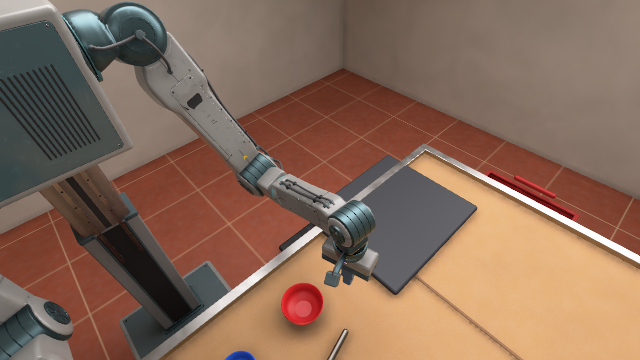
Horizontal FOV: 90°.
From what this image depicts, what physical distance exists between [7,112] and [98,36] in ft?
0.584

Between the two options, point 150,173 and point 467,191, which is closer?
point 467,191

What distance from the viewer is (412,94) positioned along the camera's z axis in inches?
118.33

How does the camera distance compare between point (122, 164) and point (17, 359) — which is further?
point (122, 164)

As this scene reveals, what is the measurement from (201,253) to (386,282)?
53.96 inches

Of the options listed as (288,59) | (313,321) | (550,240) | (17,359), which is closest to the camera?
(17,359)

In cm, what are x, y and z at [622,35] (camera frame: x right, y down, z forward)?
(165.0, -78.8, 175.9)

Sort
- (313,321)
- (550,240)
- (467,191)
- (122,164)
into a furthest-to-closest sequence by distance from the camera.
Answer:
(122,164), (467,191), (550,240), (313,321)

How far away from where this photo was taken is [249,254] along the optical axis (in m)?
1.904

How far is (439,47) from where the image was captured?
2.575 m

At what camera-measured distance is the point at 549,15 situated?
6.401 ft

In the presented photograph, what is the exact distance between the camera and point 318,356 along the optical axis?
0.781 m

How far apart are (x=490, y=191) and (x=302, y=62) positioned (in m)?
2.397

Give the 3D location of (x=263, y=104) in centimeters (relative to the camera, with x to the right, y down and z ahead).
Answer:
(-52.9, -70.7, 301.9)

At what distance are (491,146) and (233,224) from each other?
2017 millimetres

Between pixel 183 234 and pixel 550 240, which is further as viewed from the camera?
pixel 183 234

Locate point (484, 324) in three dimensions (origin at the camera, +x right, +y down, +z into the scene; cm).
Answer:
(41.8, 36.7, 82.0)

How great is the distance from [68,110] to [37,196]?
7.002 ft

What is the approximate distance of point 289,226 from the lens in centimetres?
203.8

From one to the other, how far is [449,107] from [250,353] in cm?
261.1

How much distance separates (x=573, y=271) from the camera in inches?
35.94

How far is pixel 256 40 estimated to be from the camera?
2.628 meters

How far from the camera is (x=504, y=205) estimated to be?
108.9 centimetres
